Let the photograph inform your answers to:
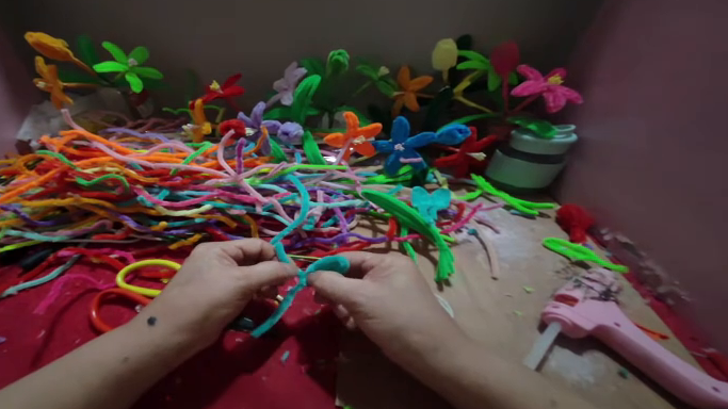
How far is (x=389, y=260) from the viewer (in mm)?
241

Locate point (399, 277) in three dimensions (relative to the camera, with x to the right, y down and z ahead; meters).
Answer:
(0.020, 0.063, 0.231)

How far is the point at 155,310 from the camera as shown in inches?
7.07

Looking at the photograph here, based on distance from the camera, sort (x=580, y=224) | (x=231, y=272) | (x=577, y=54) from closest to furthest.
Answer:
(x=231, y=272) < (x=580, y=224) < (x=577, y=54)

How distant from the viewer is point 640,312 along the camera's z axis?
1.158ft

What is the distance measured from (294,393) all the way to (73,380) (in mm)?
136

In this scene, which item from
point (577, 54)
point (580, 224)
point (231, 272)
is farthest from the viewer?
point (577, 54)

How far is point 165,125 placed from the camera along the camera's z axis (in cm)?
47.6

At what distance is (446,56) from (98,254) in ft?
1.63

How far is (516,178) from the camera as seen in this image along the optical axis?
0.48 m

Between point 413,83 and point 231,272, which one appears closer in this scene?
point 231,272

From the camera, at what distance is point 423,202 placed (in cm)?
39.7

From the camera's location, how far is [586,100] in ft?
1.49

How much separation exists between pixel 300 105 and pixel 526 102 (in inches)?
11.10

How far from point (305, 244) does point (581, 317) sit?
232mm

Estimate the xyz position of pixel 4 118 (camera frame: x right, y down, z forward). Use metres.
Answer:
(-0.506, -0.162, 0.373)

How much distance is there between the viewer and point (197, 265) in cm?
20.5

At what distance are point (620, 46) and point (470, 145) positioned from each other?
0.18m

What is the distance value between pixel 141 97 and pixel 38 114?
0.15 metres

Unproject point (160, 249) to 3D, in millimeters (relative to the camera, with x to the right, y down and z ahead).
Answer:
(-206, 63, 308)

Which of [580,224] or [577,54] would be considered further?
[577,54]

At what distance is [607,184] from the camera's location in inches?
16.86
